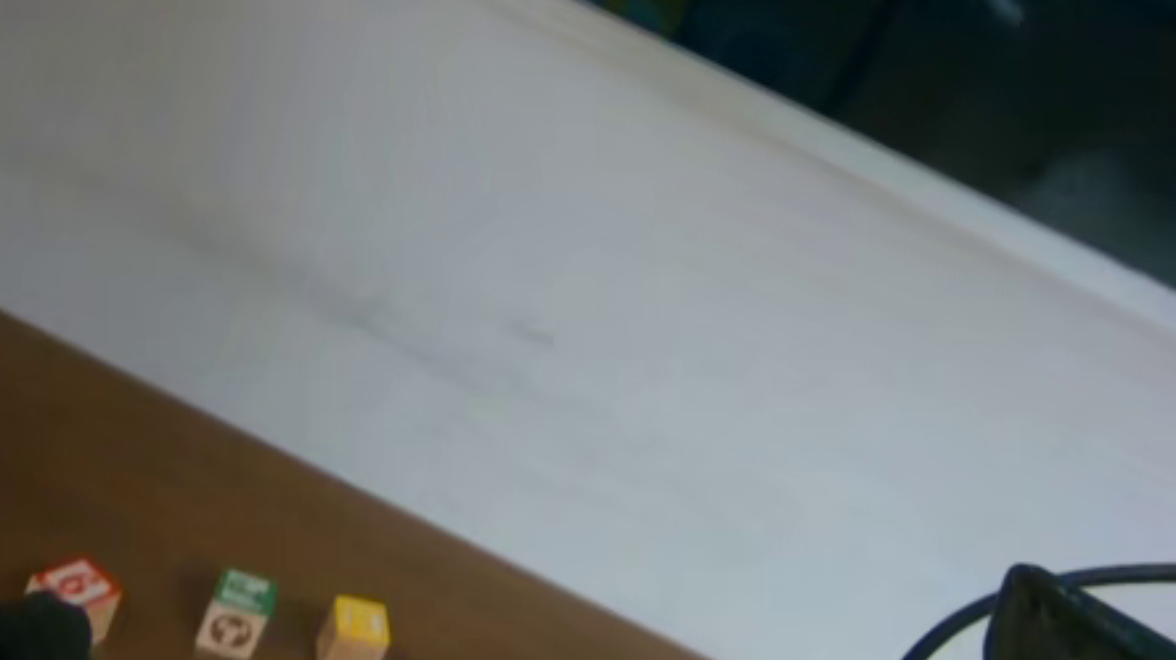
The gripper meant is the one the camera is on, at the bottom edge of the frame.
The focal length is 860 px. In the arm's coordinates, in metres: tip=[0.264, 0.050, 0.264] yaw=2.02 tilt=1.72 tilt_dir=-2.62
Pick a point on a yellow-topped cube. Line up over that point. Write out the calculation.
Yellow-topped cube: pixel (356, 637)
Where the gripper would land: below the image
Offset right in the image ~ 0.025 m
Offset up in the image ~ 0.316 m
Image right, in the arm's axes = (cos(yaw), sin(yaw)) = (cos(2.02), sin(2.02)) = (-0.434, 0.901)
Image up, in the arm's axes = (-sin(yaw), cos(yaw)) = (-0.901, -0.434)
Move = offset right * image right + offset up * image up = 0.025 * (-0.434, 0.901) + 0.316 * (-0.901, -0.434) = (-0.296, -0.115) m
Goal = tip + move = (0.264, 0.050) + (-0.296, -0.115) = (-0.032, -0.065) m
Length of the move = sqrt((-0.296)**2 + (-0.115)**2) = 0.318 m
Lined up before moving (within 0.02 m)? 0.318 >= 0.02, so no
